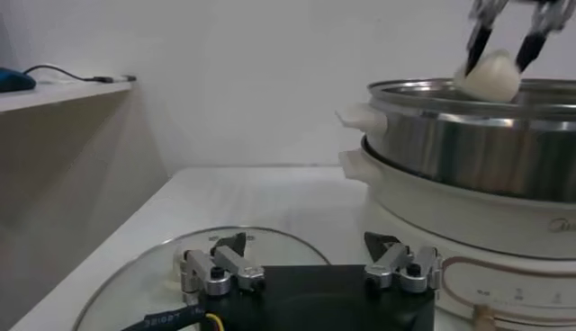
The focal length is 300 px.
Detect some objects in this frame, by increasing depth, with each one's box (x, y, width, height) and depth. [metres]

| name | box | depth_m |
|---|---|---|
| white electric steamer pot | [338, 79, 238, 251] | 0.239 |
| glass lid | [73, 227, 256, 104] | 0.357 |

